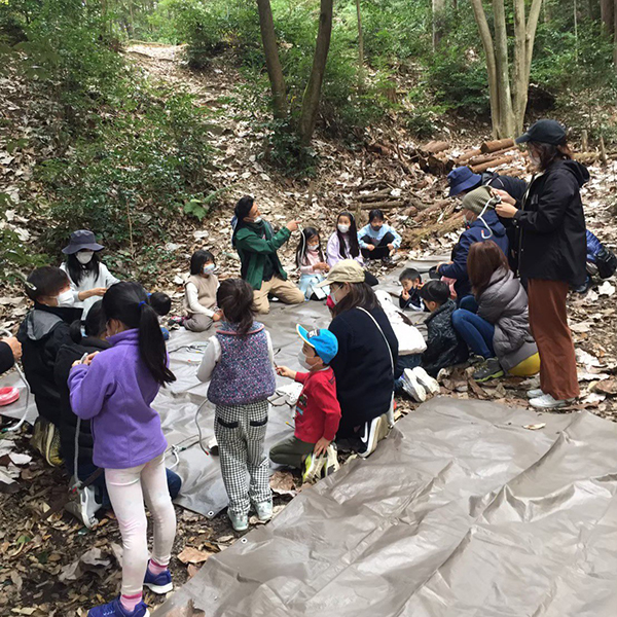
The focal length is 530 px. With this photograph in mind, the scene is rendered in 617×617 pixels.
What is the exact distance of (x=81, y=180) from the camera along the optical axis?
8711 mm

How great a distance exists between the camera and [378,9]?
62.1 ft

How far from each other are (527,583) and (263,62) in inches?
597

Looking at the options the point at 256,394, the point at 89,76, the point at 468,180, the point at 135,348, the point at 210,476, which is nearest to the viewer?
the point at 135,348

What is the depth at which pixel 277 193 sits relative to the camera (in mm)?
11453

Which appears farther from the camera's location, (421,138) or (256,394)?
(421,138)

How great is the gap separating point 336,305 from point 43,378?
2196 millimetres

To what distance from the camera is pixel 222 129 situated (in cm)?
1255

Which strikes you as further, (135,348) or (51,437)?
(51,437)

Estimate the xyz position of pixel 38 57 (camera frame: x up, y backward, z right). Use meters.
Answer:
(0.91, -1.92, -0.97)

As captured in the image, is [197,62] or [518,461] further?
[197,62]

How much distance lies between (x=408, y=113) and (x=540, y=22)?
23.3 feet

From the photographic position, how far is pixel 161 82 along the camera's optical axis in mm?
13508

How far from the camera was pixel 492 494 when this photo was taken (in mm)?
3160

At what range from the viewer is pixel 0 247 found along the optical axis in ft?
9.09

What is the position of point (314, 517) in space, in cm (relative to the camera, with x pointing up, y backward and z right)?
(-125, -319, 3)

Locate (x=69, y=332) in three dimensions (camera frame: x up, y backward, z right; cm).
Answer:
(-16, -360, -162)

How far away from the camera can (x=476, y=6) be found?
13.1 metres

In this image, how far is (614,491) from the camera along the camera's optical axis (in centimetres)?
312

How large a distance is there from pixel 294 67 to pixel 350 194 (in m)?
3.57

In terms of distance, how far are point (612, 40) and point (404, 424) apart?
15.8 metres

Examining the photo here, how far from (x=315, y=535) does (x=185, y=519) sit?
3.29ft

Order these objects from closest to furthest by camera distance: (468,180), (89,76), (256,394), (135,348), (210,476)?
(135,348) → (256,394) → (210,476) → (468,180) → (89,76)
